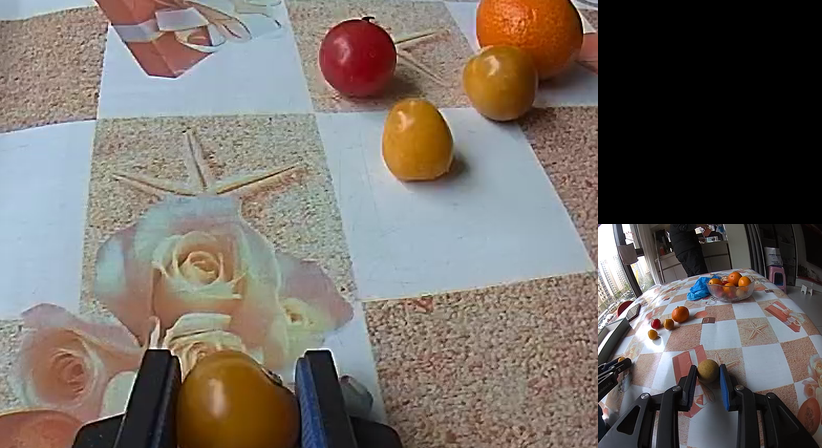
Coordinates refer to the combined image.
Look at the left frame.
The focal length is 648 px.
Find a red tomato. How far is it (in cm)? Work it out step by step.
Location: (357, 56)
Edges: (327, 30), (389, 86)
Apparent span = √((389 - 327)² + (86 - 30)²) = 84 px
Actual span ≈ 2.4 cm
Distance = focal length · actual span / apparent span = 648 · 2.4 / 84 = 18.5 cm
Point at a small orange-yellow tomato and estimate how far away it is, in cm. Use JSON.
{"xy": [236, 418], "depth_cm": 10.7}
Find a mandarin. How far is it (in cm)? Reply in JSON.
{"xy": [530, 26], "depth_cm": 18.3}
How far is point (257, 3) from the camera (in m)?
0.229
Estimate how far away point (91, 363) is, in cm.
13.1
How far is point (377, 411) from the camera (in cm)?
12.5
